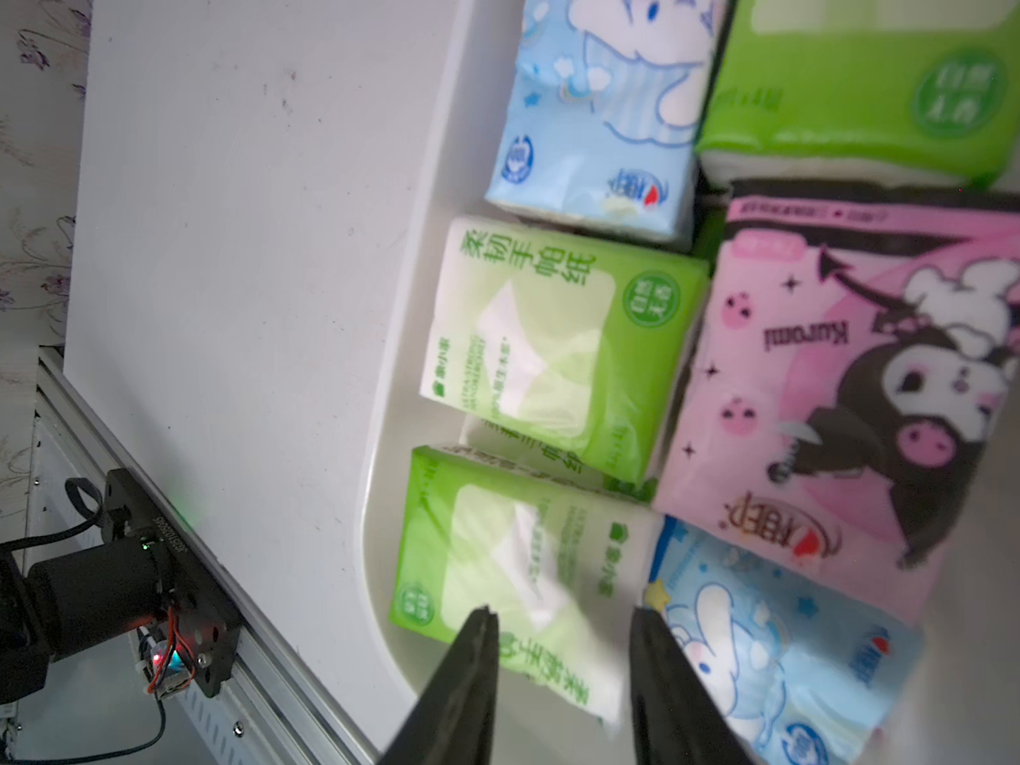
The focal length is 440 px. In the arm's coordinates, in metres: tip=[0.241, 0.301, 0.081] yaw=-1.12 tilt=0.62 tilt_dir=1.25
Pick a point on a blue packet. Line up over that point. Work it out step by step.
Blue packet: at (592, 113)
Spot straight below the gripper: (579, 604)
Offset right in the image ≈ 0.003 m
Offset up in the image ≈ 0.107 m
Image right, in the arm's axes = (cos(yaw), sin(yaw)) = (cos(-1.12), sin(-1.12)) = (0.436, -0.900)
Image up, in the arm's axes = (-sin(yaw), cos(yaw)) = (0.900, 0.436)
Move = offset right × image right + offset up × image up = 0.003 × (0.436, -0.900) + 0.107 × (0.900, 0.436) = (0.098, 0.044) m
New position = tip + move = (0.241, 0.301) + (0.098, 0.044) = (0.339, 0.345) m
Distance to move = √(0.098² + 0.044²) = 0.107 m
Lined up before moving (within 0.02 m)? 0.107 ≥ 0.02, so no
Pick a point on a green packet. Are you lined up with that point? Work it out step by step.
Green packet: at (510, 549)
Spot straight below the gripper: (579, 604)
Offset right in the image ≈ -0.018 m
Offset up in the image ≈ 0.010 m
Image right, in the arm's axes = (cos(yaw), sin(yaw)) = (cos(-1.12), sin(-1.12)) = (0.436, -0.900)
Image up, in the arm's axes = (-sin(yaw), cos(yaw)) = (0.900, 0.436)
Move = offset right × image right + offset up × image up = -0.018 × (0.436, -0.900) + 0.010 × (0.900, 0.436) = (0.001, 0.021) m
New position = tip + move = (0.241, 0.301) + (0.001, 0.021) = (0.242, 0.322) m
Distance to move = √(0.001² + 0.021²) = 0.021 m
Lined up (within 0.02 m)? 0.021 ≥ 0.02, so no
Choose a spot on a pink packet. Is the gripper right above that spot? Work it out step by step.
Pink packet: at (872, 376)
Spot straight below the gripper: (579, 604)
Offset right in the image ≈ 0.057 m
Offset up in the image ≈ 0.054 m
Image right, in the arm's axes = (cos(yaw), sin(yaw)) = (cos(-1.12), sin(-1.12)) = (0.436, -0.900)
Image up, in the arm's axes = (-sin(yaw), cos(yaw)) = (0.900, 0.436)
Move = offset right × image right + offset up × image up = 0.057 × (0.436, -0.900) + 0.054 × (0.900, 0.436) = (0.073, -0.028) m
New position = tip + move = (0.241, 0.301) + (0.073, -0.028) = (0.314, 0.273) m
Distance to move = √(0.073² + (-0.028)²) = 0.078 m
Lined up (within 0.02 m)? 0.078 ≥ 0.02, so no
